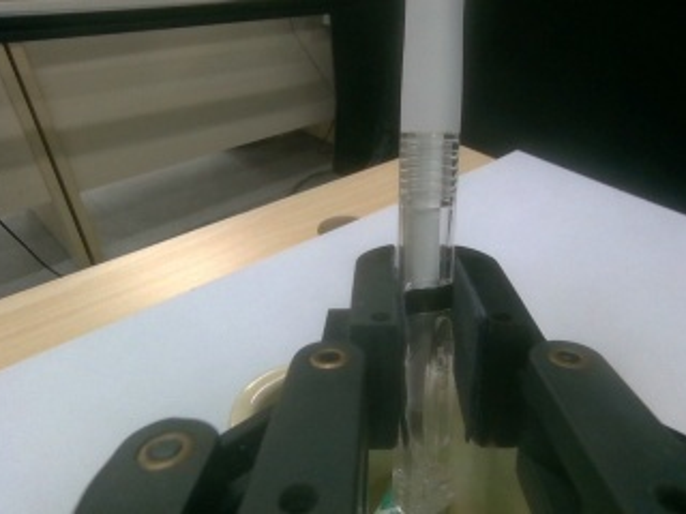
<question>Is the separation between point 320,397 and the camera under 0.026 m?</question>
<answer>No.</answer>
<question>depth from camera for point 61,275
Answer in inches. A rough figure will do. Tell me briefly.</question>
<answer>In camera coordinates, point 61,275 has a depth of 54 in.</answer>
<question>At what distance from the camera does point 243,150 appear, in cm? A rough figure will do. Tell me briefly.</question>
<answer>In this image, the depth of point 243,150 is roughly 205 cm.</answer>
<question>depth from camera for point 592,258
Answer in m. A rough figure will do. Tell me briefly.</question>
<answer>Looking through the camera, point 592,258 is about 0.36 m away.</answer>
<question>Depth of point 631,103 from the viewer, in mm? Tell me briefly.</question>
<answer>The range from the camera to point 631,103 is 589 mm.</answer>
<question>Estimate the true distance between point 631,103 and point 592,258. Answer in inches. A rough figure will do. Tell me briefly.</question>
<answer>A string stretched from point 631,103 to point 592,258 would measure 14 in.</answer>
